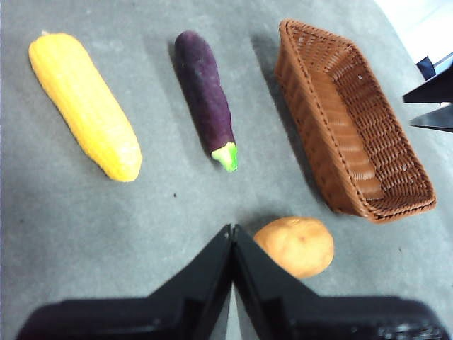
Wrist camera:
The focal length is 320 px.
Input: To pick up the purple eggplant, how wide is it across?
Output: 4.4 centimetres
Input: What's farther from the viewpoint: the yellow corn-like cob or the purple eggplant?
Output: the purple eggplant
